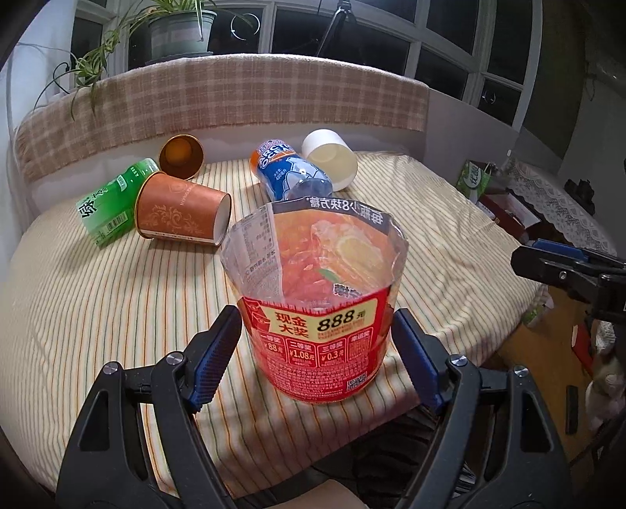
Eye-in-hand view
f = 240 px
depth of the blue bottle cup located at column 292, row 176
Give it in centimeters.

It's roughly 22.8 centimeters from the lens.

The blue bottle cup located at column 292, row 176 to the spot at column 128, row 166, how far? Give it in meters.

Estimated: 0.334 meters.

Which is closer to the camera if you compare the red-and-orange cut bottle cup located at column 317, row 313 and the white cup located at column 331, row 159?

The red-and-orange cut bottle cup, I think.

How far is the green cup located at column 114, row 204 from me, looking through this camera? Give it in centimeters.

Roughly 19.5 centimeters from the viewpoint.

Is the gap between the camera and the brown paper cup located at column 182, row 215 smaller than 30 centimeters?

yes

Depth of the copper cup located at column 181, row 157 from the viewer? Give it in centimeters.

It's about 31.6 centimeters away.

